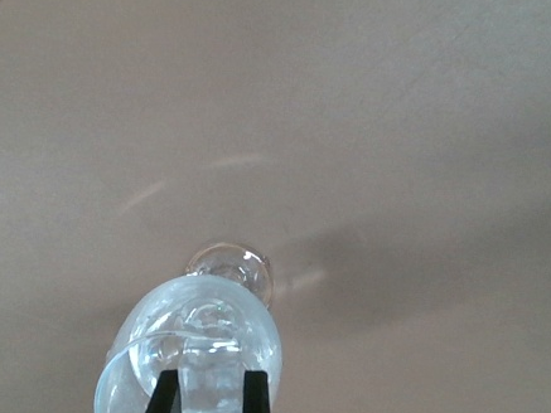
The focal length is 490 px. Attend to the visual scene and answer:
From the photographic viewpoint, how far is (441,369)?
0.376 m

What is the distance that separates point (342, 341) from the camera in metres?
0.374

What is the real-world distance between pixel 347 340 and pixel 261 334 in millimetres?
209

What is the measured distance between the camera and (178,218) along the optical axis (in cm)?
36.3

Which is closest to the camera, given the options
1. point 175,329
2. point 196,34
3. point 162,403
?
point 162,403

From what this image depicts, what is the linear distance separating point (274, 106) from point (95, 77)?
13.4 cm

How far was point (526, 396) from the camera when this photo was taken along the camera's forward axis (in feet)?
1.240

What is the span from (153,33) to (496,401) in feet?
1.240

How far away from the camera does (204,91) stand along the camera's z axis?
35.5 centimetres

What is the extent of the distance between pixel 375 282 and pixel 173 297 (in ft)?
0.718

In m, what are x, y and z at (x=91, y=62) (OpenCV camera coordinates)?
(-0.136, -0.106, 0.353)

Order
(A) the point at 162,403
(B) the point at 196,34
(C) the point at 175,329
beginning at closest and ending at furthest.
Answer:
(A) the point at 162,403 < (C) the point at 175,329 < (B) the point at 196,34

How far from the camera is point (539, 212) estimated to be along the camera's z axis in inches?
14.38

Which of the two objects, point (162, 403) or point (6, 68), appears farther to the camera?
point (6, 68)

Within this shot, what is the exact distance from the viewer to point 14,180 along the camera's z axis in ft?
1.184

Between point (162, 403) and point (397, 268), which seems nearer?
point (162, 403)

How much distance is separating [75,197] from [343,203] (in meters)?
0.202

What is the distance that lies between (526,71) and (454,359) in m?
0.217

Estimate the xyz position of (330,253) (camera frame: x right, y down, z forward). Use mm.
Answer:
(41, 35, 368)

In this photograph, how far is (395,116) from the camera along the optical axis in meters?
0.359

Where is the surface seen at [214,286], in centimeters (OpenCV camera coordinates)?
(-2.4, 3.1, 18.9)

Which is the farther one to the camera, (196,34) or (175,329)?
(196,34)

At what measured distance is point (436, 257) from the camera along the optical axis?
0.369 m
